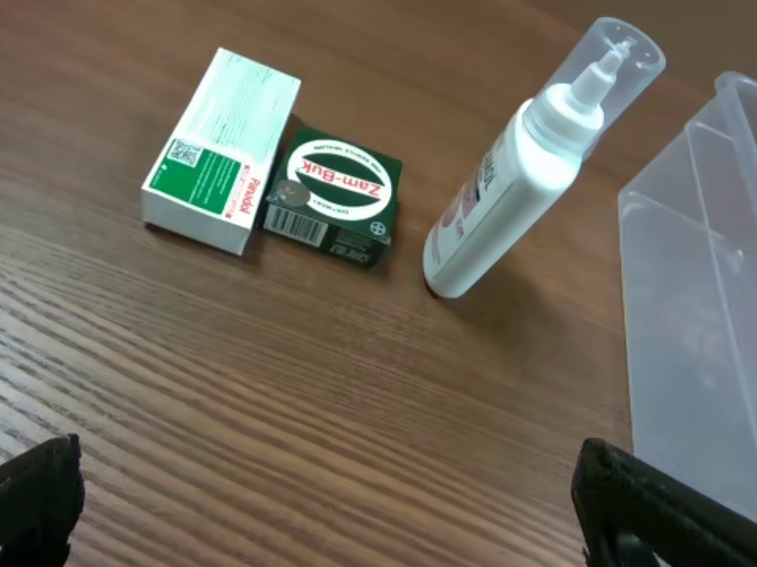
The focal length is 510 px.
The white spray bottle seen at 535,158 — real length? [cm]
Approximately 13.9 centimetres.
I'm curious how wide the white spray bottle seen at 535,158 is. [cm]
roughly 3.5 centimetres
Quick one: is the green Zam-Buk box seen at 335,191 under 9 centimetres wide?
yes
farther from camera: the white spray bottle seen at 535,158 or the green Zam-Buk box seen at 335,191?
I think the green Zam-Buk box.
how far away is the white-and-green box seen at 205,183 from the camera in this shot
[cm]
It's 23.6 centimetres away.
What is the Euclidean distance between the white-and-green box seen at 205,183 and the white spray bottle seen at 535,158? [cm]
Around 14.3 centimetres, point to point.
